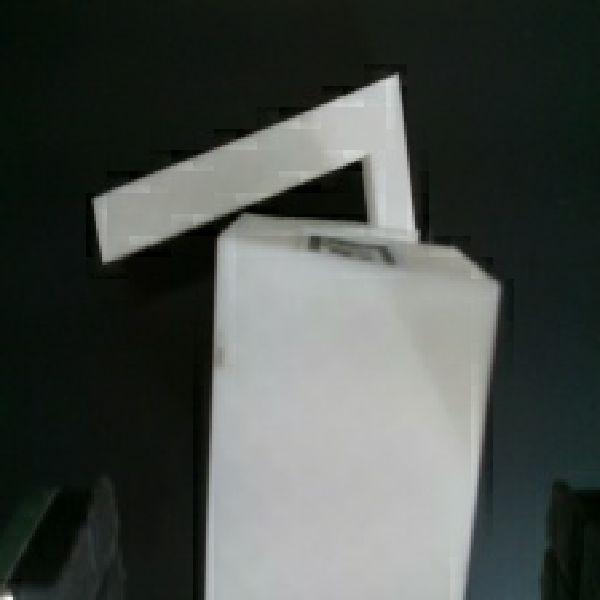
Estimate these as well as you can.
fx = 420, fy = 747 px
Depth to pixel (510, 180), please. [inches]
Approximately 10.6 inches.
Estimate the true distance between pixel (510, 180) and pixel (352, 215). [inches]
Approximately 4.0 inches.
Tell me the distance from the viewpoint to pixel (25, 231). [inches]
Approximately 10.2 inches.
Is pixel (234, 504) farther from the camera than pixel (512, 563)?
No.
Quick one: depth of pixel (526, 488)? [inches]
Approximately 11.1 inches.
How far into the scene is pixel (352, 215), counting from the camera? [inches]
Approximately 10.5 inches.
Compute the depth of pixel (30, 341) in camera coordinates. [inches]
Approximately 10.4 inches.
